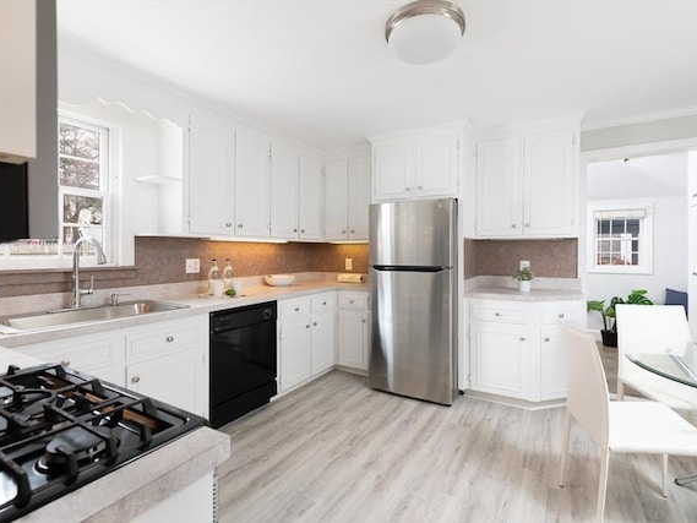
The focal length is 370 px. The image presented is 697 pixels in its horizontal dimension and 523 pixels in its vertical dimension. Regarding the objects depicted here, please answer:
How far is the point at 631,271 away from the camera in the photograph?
18.2 ft

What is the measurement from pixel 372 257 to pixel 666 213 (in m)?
5.12

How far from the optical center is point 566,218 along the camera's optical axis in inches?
119

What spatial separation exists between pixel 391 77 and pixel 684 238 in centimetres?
557

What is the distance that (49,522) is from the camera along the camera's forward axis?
51 cm

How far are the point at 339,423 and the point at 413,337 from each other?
0.94 metres

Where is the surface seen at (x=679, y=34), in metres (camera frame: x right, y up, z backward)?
(1.74, 1.19, -1.84)

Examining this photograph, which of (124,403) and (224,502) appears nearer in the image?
(124,403)

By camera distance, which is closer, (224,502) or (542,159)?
(224,502)

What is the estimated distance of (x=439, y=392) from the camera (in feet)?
9.95

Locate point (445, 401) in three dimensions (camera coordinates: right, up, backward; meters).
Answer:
(0.81, -1.16, -3.01)

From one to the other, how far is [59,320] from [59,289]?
0.22 meters

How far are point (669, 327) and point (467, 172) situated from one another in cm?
184

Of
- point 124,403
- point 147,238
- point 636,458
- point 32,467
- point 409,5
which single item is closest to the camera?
point 32,467

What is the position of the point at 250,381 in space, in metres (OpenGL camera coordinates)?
(-0.74, -0.91, -2.82)

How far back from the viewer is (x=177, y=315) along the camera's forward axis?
232 centimetres

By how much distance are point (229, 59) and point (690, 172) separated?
4122 mm

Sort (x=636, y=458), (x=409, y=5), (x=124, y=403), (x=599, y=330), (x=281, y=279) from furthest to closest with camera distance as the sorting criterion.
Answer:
(x=599, y=330), (x=281, y=279), (x=636, y=458), (x=409, y=5), (x=124, y=403)

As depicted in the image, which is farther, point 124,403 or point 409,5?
point 409,5

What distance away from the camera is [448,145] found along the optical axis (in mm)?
3161

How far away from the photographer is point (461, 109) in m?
2.87

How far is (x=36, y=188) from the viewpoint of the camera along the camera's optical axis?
1.52 feet

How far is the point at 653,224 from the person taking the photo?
215 inches
